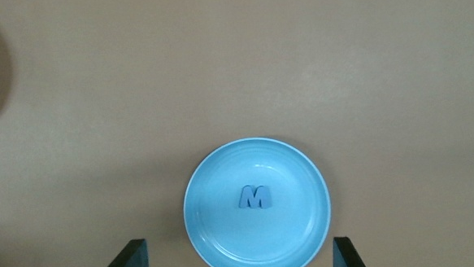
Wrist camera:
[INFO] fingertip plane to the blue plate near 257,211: 11 inches
